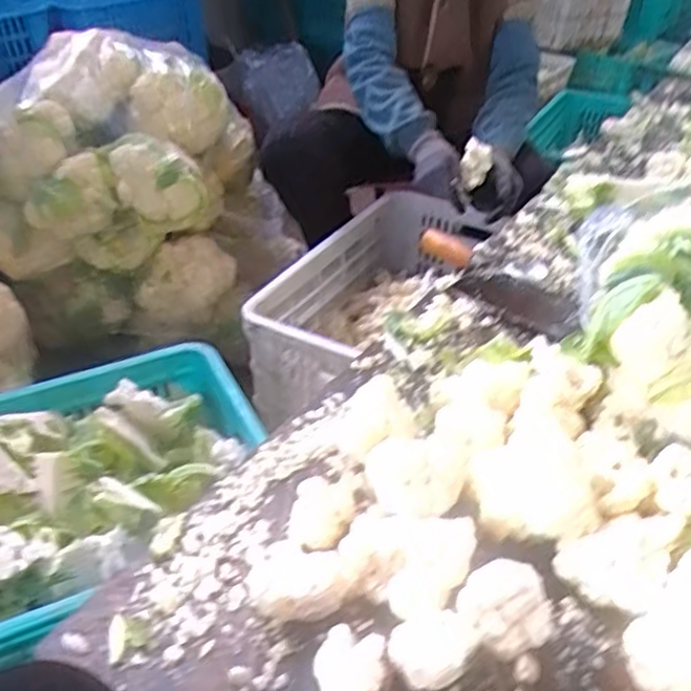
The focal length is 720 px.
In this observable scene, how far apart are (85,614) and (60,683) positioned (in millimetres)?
82

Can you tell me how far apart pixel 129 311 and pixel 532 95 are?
83.3cm

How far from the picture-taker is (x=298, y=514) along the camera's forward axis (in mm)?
606

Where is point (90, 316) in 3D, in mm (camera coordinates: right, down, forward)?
(-498, -57, 1408)

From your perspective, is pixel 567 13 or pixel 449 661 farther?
pixel 567 13

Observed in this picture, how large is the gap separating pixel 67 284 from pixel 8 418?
51.4cm

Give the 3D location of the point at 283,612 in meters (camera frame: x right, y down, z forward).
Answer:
(-0.045, 0.194, 0.521)

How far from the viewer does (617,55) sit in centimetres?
242.7

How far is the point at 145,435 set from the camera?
0.94 m

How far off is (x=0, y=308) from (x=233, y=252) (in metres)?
0.41

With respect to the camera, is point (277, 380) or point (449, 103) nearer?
point (277, 380)

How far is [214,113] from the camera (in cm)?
121.1

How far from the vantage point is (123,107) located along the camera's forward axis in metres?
1.24

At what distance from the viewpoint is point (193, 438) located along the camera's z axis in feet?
3.09

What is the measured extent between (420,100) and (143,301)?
609 mm

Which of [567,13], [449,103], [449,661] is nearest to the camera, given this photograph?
[449,661]

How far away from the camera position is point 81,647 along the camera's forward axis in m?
0.53

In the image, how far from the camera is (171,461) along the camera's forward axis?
0.94m

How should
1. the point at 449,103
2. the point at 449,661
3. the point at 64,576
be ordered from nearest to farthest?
the point at 449,661, the point at 64,576, the point at 449,103

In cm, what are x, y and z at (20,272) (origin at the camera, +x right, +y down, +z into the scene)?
(-62.4, -14.1, 138.4)

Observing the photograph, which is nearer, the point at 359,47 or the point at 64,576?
the point at 64,576

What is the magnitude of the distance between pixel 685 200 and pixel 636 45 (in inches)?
76.23

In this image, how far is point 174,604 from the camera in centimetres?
55.1
